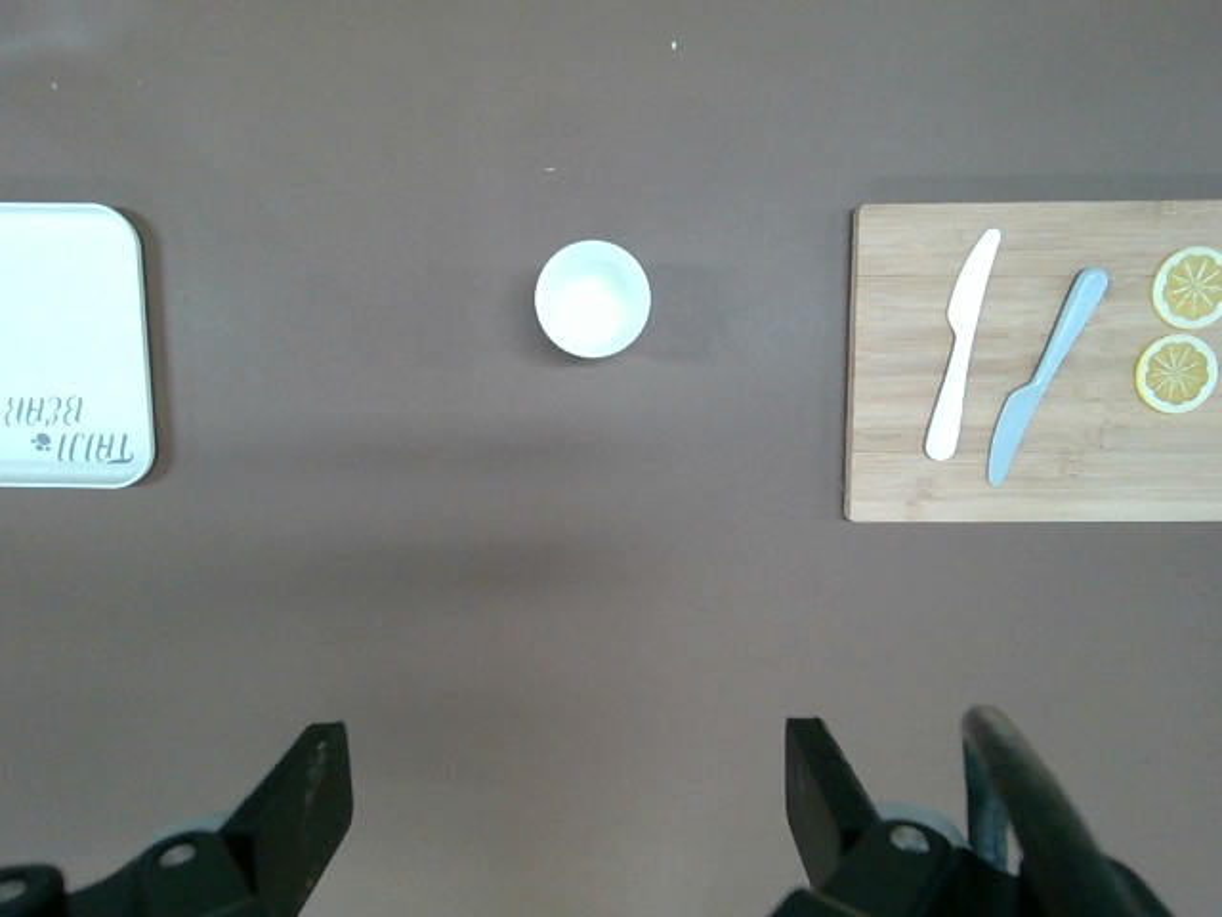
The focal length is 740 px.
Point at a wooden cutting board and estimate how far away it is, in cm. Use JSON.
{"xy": [1100, 457], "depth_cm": 55.9}
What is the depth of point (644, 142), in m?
0.550
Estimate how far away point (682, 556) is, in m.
0.590
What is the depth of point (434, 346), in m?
0.575
